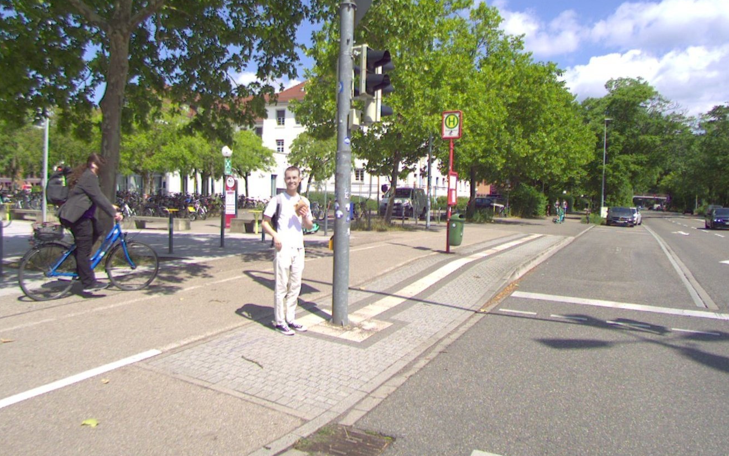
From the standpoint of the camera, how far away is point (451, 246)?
13241mm

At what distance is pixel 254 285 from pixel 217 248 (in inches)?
172

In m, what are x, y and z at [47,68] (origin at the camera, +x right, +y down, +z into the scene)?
(-6.40, -3.09, 10.52)

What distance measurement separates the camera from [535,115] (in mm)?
30653

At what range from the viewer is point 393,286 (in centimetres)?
908

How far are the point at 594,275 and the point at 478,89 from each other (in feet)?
40.3

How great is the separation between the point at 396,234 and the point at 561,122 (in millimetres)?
20216

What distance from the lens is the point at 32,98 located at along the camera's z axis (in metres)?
12.8

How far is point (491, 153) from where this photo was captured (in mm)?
29133

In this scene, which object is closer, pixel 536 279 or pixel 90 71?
pixel 536 279

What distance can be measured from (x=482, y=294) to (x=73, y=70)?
9632mm

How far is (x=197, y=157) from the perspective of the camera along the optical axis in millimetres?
31421

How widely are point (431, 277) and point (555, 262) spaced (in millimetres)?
5116

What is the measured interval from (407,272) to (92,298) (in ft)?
17.7

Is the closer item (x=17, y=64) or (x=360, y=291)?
(x=360, y=291)

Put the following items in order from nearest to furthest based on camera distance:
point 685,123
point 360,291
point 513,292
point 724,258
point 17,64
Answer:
point 360,291
point 513,292
point 17,64
point 724,258
point 685,123

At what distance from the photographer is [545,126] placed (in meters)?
32.7

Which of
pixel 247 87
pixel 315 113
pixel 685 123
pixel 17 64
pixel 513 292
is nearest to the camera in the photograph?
pixel 513 292

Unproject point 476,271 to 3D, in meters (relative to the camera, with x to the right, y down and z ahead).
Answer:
(2.05, 0.78, 10.41)

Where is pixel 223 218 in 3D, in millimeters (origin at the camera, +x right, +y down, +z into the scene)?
(-3337, -229, 12755)

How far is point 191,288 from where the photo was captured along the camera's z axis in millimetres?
7862

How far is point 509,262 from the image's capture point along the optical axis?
38.4ft

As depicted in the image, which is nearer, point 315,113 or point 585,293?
point 585,293
